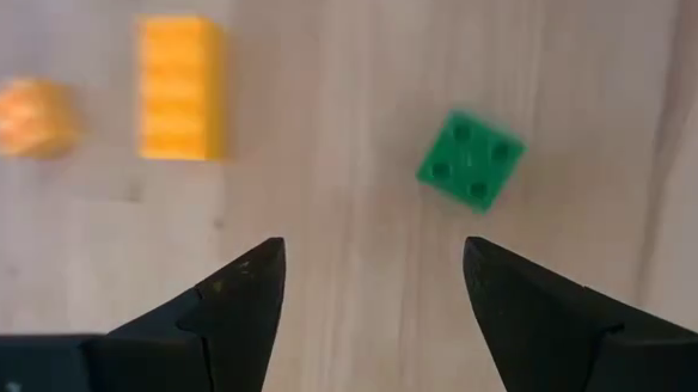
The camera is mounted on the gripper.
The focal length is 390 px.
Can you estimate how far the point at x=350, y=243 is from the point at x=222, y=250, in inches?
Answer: 2.8 in
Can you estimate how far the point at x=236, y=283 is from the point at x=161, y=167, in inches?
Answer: 6.5 in
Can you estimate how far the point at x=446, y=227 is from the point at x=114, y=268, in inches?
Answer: 7.6 in
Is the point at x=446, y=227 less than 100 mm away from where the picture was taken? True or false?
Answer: False
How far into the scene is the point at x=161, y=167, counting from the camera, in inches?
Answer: 8.5 in
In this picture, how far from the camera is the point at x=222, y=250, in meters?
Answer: 0.213 m
